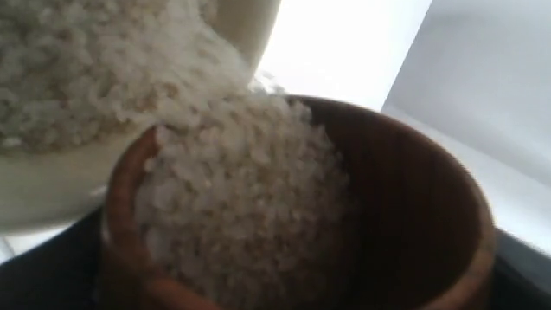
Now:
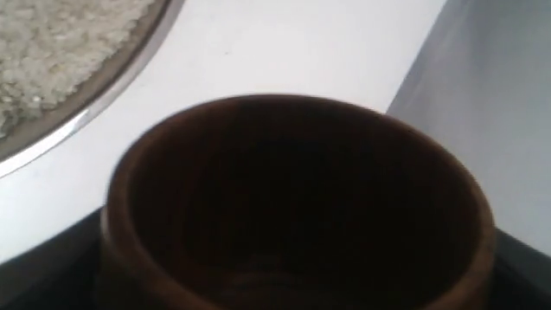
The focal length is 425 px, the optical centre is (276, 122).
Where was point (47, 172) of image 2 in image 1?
out of view
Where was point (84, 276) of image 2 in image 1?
on the gripper
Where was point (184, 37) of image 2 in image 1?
out of view
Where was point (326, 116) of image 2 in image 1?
moved
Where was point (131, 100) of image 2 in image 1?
out of view
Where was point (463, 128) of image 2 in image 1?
out of view
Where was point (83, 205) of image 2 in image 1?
out of view
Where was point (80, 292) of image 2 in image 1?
on the gripper
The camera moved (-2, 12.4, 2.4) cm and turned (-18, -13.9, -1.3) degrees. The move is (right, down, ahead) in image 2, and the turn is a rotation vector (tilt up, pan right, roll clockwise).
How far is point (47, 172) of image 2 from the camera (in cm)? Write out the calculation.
In image 1: out of view, so can't triangulate
Depth by eye: about 22.9 cm
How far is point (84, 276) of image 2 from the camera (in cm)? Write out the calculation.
In image 1: it moves with the camera, so can't triangulate
Depth by eye: about 8.1 cm
